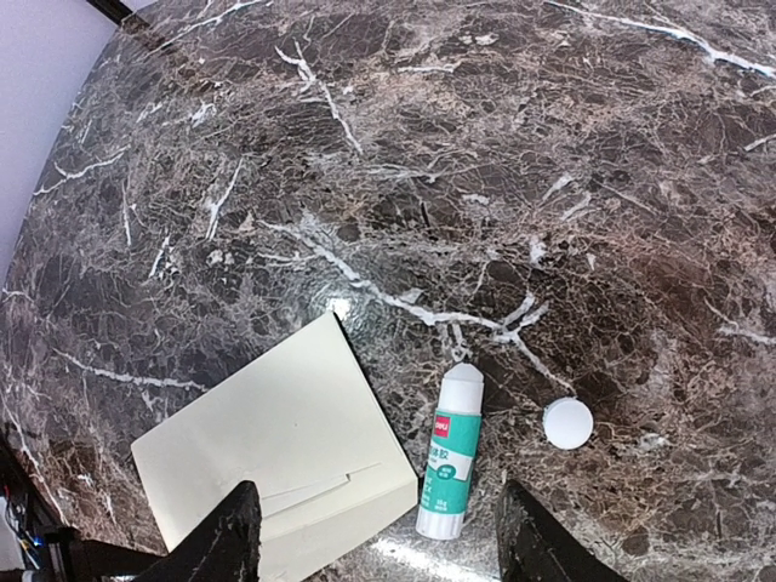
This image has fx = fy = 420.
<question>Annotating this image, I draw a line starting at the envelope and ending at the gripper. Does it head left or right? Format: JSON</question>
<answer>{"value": "right"}</answer>
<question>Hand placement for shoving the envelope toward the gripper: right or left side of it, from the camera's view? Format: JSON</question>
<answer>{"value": "left"}</answer>
